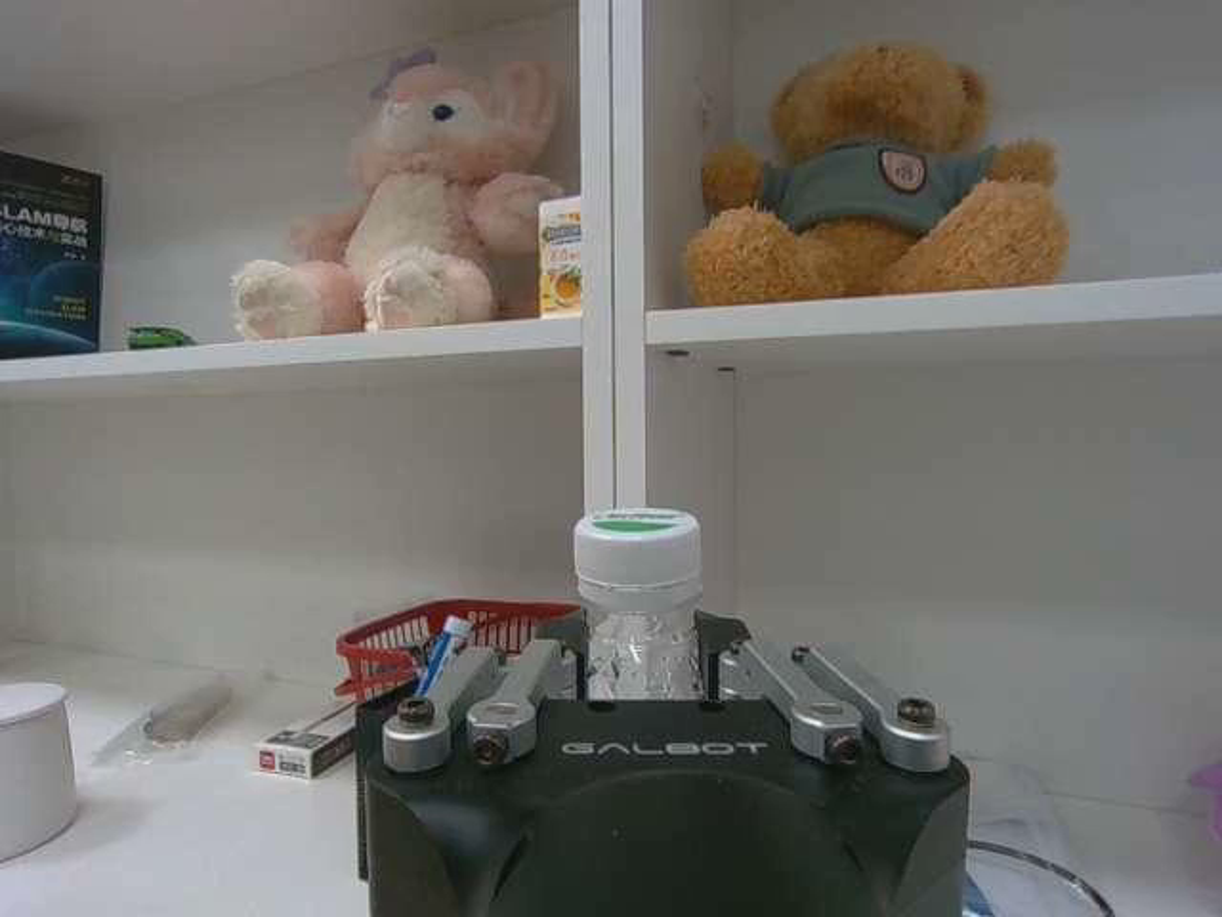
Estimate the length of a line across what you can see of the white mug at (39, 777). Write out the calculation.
Physical span ≈ 10.8 cm
Opposite edges: (39, 682), (39, 847)
Span in pixels = 847 − 682 = 165 px
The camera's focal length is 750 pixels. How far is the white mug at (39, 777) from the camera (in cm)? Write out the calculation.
Distance from the camera = focal length × physical span / span in pixels = 750 × 10.8 / 165 = 49.1 cm
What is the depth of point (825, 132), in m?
0.514
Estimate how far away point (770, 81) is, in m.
0.620
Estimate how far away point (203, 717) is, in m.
0.703
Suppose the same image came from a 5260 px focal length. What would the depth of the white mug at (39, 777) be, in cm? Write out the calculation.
Distance from the camera = focal length × physical span / span in pixels = 5260 × 10.8 / 165 = 344.3 cm
